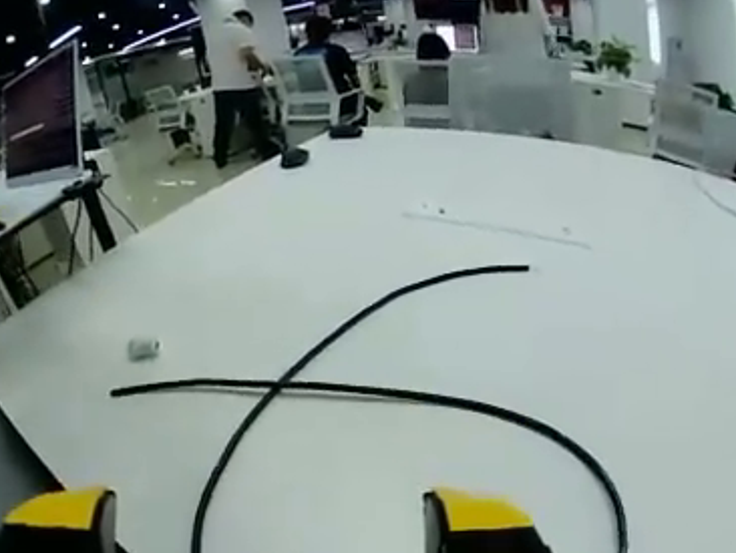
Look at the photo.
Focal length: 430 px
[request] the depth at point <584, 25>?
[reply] approx. 4.30 metres
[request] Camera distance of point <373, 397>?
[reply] approx. 0.34 metres
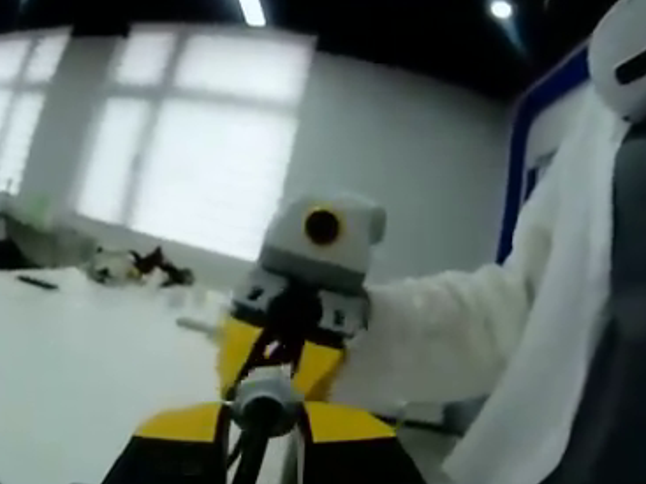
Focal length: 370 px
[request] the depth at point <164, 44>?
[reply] approx. 2.52 metres
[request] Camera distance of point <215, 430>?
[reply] approx. 0.08 metres
